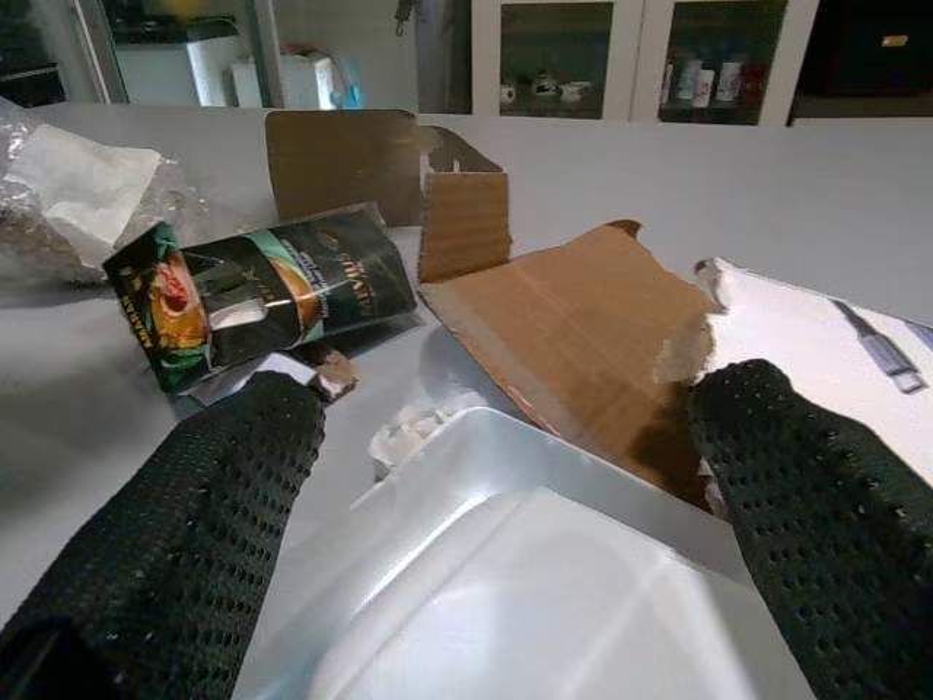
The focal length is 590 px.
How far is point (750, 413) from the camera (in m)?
0.09
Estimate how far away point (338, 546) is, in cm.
11.5
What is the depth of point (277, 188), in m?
0.29
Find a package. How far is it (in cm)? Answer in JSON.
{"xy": [209, 306], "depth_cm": 18.4}
